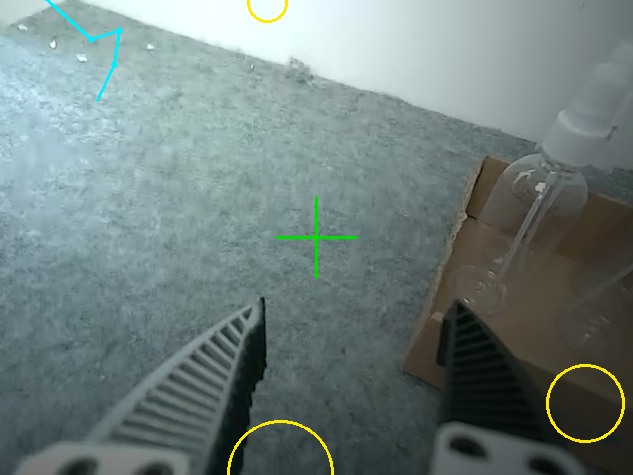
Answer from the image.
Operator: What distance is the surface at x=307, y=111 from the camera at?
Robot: Approx. 418 millimetres.
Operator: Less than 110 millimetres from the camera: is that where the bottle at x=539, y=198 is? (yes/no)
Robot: No.
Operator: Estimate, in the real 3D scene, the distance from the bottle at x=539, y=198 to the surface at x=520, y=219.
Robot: Approx. 16 millimetres.
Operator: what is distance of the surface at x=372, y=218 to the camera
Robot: Approx. 323 millimetres.
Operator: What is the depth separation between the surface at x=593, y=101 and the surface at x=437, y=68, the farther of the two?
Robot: Approx. 243 millimetres.
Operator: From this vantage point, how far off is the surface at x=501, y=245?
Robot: Approx. 254 millimetres.
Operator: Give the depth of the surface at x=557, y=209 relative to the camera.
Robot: Approx. 222 millimetres.
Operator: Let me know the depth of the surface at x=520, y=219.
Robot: Approx. 231 millimetres.
